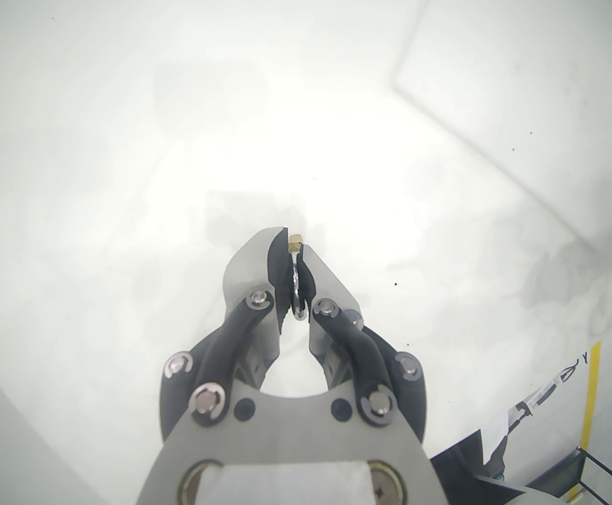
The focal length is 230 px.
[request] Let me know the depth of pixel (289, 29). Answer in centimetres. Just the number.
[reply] 14.3
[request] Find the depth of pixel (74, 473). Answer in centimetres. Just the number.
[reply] 17.9
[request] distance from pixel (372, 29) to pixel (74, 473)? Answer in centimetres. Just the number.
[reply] 44.0
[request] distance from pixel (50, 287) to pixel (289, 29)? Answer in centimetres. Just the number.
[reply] 24.1
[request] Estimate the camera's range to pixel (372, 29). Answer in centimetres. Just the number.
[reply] 14.9
